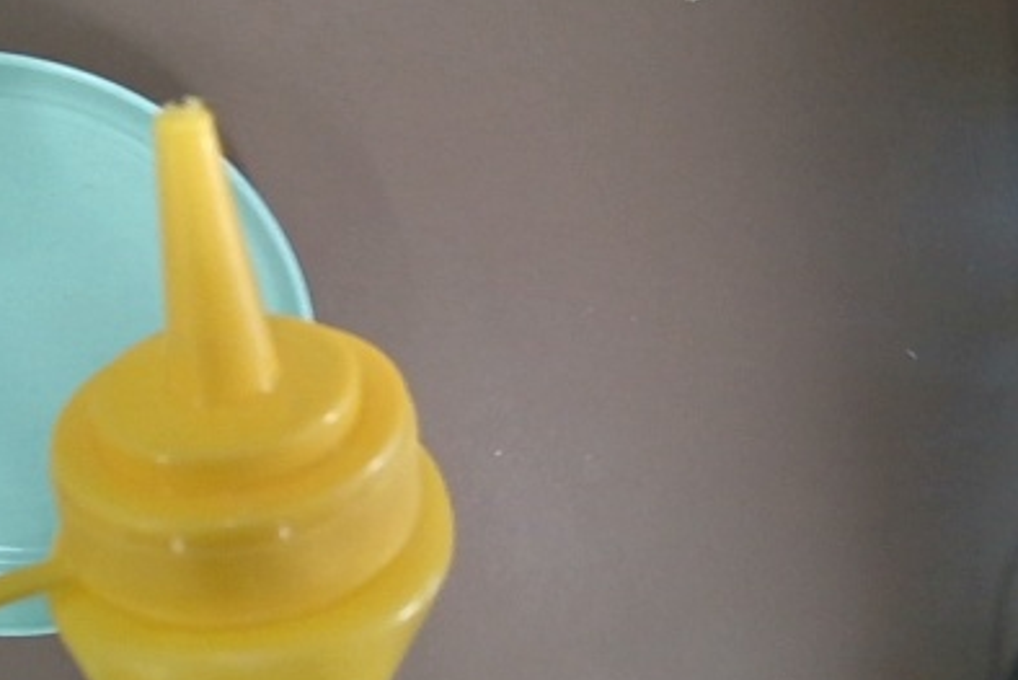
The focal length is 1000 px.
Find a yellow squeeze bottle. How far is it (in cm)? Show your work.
Pixel: (254, 536)
Edge pixels: (55, 476), (433, 599)
Size in the image = √((433 - 55)² + (599 - 476)²) = 398 px
Real size ≈ 3.9 cm
Depth = focal length · real size / size in the image = 1000 · 3.9 / 398 = 9.8 cm
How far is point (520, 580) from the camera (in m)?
0.411
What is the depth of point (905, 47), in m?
0.348
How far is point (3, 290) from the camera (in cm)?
32.3
